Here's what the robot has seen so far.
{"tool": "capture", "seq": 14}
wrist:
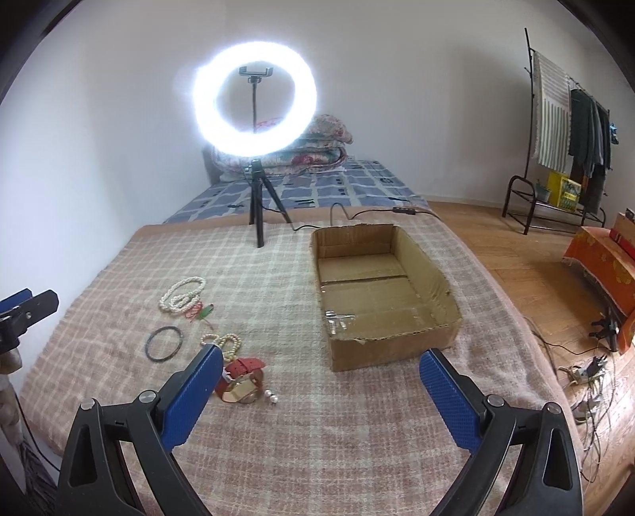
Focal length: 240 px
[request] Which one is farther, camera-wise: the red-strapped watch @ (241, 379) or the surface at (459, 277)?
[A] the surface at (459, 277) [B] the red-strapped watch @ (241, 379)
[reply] [A] the surface at (459, 277)
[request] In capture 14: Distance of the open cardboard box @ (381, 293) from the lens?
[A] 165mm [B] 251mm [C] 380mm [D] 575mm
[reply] [C] 380mm
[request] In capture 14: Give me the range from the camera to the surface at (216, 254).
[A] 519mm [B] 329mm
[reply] [A] 519mm
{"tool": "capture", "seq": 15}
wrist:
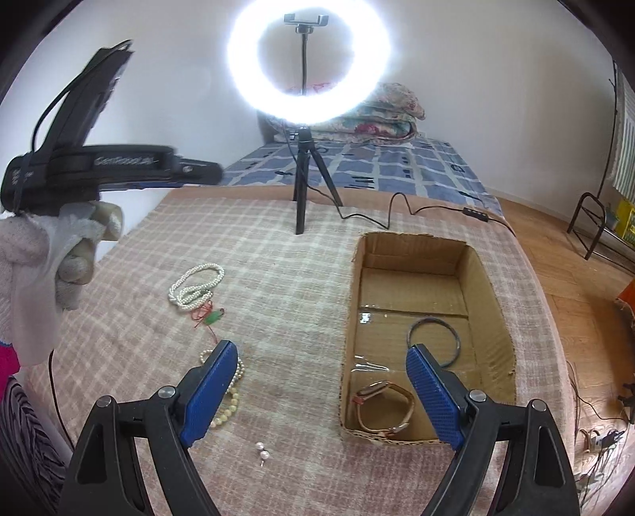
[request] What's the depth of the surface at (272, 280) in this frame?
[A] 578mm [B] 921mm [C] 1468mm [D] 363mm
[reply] [D] 363mm
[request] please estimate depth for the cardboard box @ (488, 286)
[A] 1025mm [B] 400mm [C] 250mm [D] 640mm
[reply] [C] 250mm
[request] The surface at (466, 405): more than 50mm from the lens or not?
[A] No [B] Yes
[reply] [B] Yes
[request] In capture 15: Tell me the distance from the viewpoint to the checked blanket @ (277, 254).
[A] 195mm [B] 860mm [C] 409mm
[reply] [C] 409mm
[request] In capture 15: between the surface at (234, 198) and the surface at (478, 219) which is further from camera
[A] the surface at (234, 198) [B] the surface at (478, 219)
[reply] [A] the surface at (234, 198)
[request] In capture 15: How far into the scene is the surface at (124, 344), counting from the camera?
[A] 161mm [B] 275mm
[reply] [B] 275mm
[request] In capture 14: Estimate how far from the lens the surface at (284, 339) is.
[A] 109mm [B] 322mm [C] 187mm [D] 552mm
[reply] [B] 322mm
